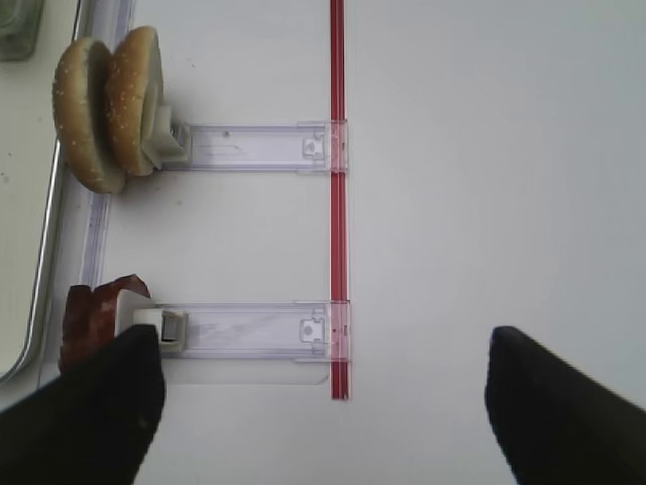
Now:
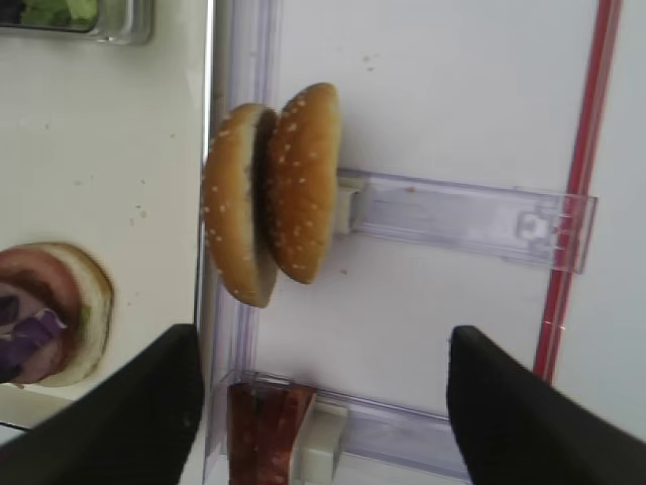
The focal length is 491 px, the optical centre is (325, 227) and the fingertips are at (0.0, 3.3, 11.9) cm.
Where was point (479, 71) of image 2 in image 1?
[266, 58]
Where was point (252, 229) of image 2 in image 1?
[87, 84]
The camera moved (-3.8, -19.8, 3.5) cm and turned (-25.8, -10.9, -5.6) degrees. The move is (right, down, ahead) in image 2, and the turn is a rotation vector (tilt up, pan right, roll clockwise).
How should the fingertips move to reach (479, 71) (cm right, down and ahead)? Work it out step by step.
Same point in image 1: (266, 58)
Lens distortion: small
With the camera's turn undone = (266, 58) rotated by (25.8, 10.9, 5.6) degrees = (393, -262)
Shift in y = -262 − 71 = -333 px
Pixels from centre = -262 − 227 = -489 px
Depth = (focal length × move down − pixels from centre × move ahead) / shift = (491 × (-19.8) − (-489) × 3.5) / (-333) = (-9721.8 − (-1711.5)) / (-333) = -8010.3 / (-333) = 24.1 cm
Right of the camera = (x − centre x) × depth / focal length = (479 − 325) × 24.1 / 491 = 7.6 cm
Down from the camera = (y − centre y) × depth / focal length = (71 − 227) × 24.1 / 491 = -7.7 cm
From the fingertips = (right, down, depth) − fingertips = (7.6, -7.7, 24.1) − (0.0, 3.3, 11.9) = (7.6, -11.0, 12.2) cm
Between the fingers? no
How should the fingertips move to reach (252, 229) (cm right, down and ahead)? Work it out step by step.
Same point in image 1: (87, 84)
Lens distortion: small
With the camera's turn undone = (87, 84) rotated by (25.8, 10.9, 5.6) degrees = (175, -215)
Shift in y = -215 − 229 = -444 px
Pixels from centre = -215 − 227 = -442 px
Depth = (focal length × move down − pixels from centre × move ahead) / shift = (491 × (-19.8) − (-442) × 3.5) / (-444) = (-9721.8 − (-1547)) / (-444) = -8174.8 / (-444) = 18.4 cm
Right of the camera = (x − centre x) × depth / focal length = (252 − 325) × 18.4 / 491 = -2.7 cm
Down from the camera = (y − centre y) × depth / focal length = (229 − 227) × 18.4 / 491 = 0.1 cm
From the fingertips = (right, down, depth) − fingertips = (-2.7, 0.1, 18.4) − (0.0, 3.3, 11.9) = (-2.7, -3.2, 6.5) cm
Between the fingers? no
